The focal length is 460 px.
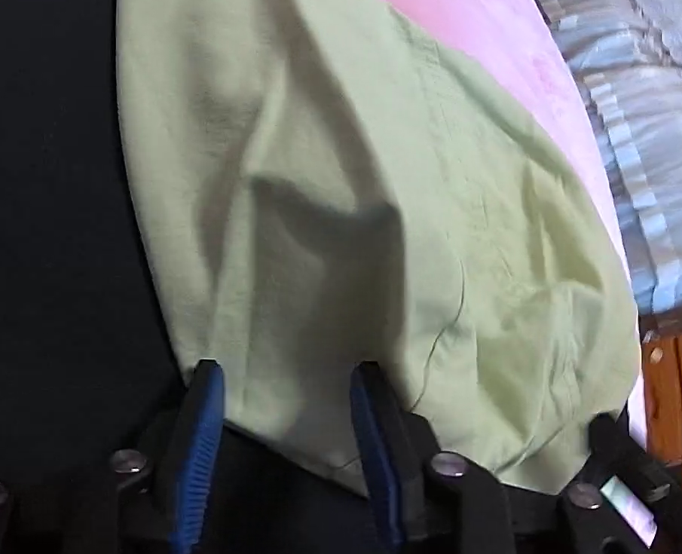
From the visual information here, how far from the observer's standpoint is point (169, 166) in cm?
11.9

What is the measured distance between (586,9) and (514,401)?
72.69 inches

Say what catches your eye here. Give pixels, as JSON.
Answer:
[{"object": "pale green cloth", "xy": [321, 171]}]

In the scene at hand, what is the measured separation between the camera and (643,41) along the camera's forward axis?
3.854 feet

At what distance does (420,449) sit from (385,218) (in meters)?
0.052

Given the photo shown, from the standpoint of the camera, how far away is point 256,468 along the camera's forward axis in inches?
4.64

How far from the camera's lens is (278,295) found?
0.393 feet

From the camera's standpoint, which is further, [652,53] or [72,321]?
[652,53]

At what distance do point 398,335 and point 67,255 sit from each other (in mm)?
83

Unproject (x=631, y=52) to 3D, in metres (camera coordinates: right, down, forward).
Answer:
(0.994, -0.718, 1.193)

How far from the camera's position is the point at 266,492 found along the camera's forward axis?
117 mm

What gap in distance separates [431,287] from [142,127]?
0.089m

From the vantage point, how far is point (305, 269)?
0.386ft

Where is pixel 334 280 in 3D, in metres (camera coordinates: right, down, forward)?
(-0.001, 0.001, 0.116)

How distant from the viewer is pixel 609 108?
1.197 meters

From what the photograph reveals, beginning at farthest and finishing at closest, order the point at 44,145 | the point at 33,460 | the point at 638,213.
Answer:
1. the point at 638,213
2. the point at 44,145
3. the point at 33,460

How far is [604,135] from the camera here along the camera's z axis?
119.1 centimetres
